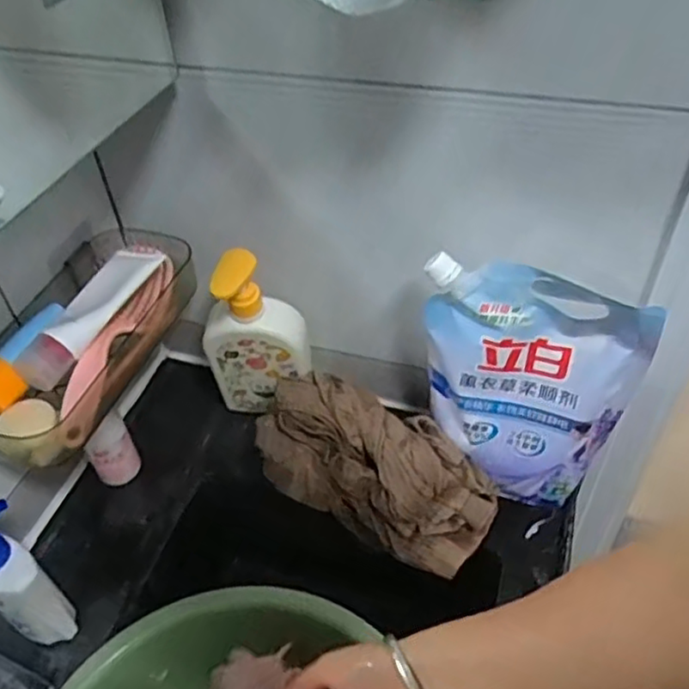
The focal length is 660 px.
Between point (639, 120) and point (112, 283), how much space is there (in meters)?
0.454

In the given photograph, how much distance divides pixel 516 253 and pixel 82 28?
0.418 metres

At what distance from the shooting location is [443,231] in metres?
0.602

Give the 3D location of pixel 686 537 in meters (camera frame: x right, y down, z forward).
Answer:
(0.191, 0.108, 0.370)

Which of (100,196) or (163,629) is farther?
(100,196)

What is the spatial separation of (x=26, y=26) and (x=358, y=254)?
1.156 ft

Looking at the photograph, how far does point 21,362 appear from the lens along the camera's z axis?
0.537 metres

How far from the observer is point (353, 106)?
527mm

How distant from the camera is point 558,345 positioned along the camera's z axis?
54.9 cm

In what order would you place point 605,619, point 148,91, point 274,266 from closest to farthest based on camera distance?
point 605,619 → point 148,91 → point 274,266

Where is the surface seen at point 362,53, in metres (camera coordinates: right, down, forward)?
(0.013, -0.212, 0.483)

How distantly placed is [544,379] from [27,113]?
1.816 feet

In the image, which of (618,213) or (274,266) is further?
(274,266)

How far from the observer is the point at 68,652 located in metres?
0.582

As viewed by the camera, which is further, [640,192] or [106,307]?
[106,307]

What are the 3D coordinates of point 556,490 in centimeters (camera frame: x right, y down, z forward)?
(20.5, 14.1, 63.9)

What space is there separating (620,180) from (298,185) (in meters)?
0.270

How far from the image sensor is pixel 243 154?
0.585 metres

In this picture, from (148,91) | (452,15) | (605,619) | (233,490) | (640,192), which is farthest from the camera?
(233,490)

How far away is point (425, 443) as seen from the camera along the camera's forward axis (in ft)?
2.046

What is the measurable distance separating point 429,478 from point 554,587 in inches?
8.23

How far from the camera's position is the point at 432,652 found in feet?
1.445

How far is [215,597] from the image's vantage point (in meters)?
0.585
